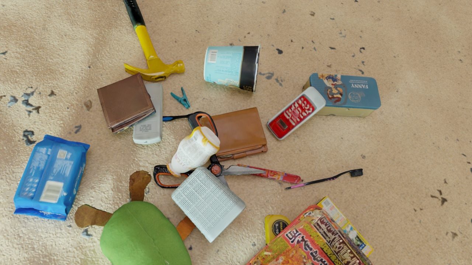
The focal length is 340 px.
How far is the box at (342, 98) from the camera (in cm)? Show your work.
Opposite edges: (303, 90), (379, 94)
Actual size ≈ 18.2 cm
Size in the image = sqrt((379 - 303)^2 + (94 - 90)^2) = 76 px
Distance from the camera = focal length * actual size / size in the image = 340 * 18.2 / 76 = 81.4 cm
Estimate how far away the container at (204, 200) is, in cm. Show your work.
Opposite edges: (184, 180), (230, 224)
Actual size ≈ 11.8 cm
Size in the image = sqrt((230 - 184)^2 + (224 - 180)^2) = 64 px
Distance from the camera = focal length * actual size / size in the image = 340 * 11.8 / 64 = 62.7 cm
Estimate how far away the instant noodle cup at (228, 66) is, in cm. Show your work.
Opposite edges: (203, 68), (258, 68)
Actual size ≈ 12.4 cm
Size in the image = 258 - 203 = 55 px
Distance from the camera = focal length * actual size / size in the image = 340 * 12.4 / 55 = 76.7 cm
